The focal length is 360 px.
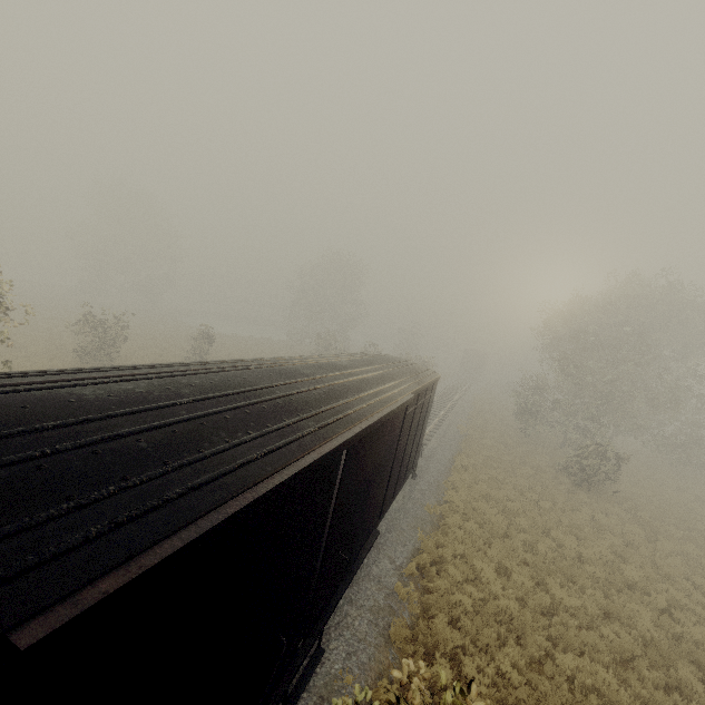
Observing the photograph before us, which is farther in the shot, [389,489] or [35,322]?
[35,322]

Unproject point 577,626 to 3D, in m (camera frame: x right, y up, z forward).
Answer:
(6.07, -7.40, 9.58)

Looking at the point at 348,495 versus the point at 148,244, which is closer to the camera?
the point at 348,495

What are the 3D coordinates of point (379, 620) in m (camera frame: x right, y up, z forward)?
(0.60, -5.98, 7.90)

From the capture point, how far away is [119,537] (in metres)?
2.00

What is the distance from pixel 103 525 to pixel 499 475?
19.9 m

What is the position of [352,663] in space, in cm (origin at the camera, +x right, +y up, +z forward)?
(0, -595, 679)

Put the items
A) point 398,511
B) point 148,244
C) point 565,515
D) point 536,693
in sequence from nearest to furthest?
point 536,693
point 398,511
point 565,515
point 148,244

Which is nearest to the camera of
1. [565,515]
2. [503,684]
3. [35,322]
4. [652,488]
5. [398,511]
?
[503,684]

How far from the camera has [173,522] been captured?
2.23 meters

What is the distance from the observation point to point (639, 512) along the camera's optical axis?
1809 cm

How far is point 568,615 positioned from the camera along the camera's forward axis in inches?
374

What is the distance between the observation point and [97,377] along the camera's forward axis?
13.1 feet

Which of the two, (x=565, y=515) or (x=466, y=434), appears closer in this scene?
(x=565, y=515)

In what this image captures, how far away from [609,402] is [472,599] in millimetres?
21507

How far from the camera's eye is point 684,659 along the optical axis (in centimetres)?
914

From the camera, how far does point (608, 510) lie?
17.2m

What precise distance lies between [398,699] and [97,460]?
3.00m

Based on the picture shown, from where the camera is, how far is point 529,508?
51.2 ft

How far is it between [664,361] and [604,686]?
26244mm

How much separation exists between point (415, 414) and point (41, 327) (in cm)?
3264
